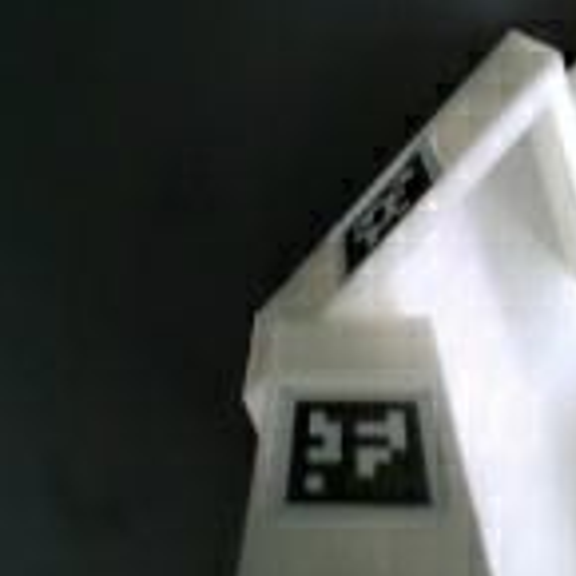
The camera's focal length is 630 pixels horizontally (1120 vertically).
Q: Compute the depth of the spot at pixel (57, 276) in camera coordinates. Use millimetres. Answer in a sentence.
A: The depth of the spot at pixel (57, 276) is 155 millimetres.
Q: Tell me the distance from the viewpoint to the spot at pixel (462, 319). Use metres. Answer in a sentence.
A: The distance between the lens and the spot at pixel (462, 319) is 0.147 metres.
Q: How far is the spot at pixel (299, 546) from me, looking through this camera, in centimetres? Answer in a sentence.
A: Seen from the camera, the spot at pixel (299, 546) lies at a depth of 7.2 centimetres.
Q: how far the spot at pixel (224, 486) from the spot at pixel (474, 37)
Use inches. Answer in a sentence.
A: The vector from the spot at pixel (224, 486) to the spot at pixel (474, 37) has a length of 3.4 inches.
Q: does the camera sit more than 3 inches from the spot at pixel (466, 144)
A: yep
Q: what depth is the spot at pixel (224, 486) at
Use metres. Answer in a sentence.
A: Seen from the camera, the spot at pixel (224, 486) lies at a depth of 0.162 metres.
